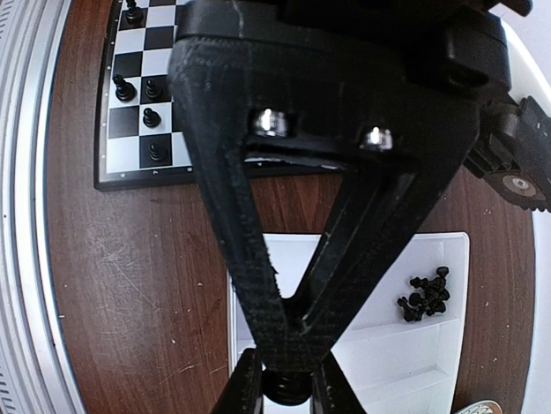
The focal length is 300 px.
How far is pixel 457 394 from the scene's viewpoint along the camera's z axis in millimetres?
328

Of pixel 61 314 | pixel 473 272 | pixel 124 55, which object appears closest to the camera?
pixel 61 314

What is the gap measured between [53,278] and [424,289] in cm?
40.7

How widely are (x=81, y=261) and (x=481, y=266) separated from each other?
495 millimetres

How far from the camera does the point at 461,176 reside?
355 millimetres

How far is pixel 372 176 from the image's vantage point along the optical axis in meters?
0.072

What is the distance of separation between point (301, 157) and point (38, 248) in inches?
11.89

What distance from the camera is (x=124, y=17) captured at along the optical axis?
0.841 ft

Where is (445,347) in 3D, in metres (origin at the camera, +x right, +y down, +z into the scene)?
(0.212, 0.177, 0.305)

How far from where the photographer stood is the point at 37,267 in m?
0.232

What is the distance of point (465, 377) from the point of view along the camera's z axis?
1.095 ft

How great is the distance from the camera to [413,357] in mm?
310

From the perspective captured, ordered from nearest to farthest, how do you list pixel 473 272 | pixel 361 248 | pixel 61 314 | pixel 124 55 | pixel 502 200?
1. pixel 361 248
2. pixel 61 314
3. pixel 124 55
4. pixel 473 272
5. pixel 502 200

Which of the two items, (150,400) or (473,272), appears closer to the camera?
(150,400)

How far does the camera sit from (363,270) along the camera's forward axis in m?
0.066

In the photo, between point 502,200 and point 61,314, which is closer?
point 61,314

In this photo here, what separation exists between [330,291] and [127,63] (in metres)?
0.298

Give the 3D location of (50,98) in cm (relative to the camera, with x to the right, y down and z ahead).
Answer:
(-24.6, -11.7, 24.8)

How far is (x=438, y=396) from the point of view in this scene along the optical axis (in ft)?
0.975

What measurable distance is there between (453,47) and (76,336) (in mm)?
342

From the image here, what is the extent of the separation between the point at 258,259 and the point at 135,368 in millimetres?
274

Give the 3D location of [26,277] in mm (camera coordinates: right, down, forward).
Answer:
(-257, 73, 227)

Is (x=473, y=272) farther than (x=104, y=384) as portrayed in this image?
Yes
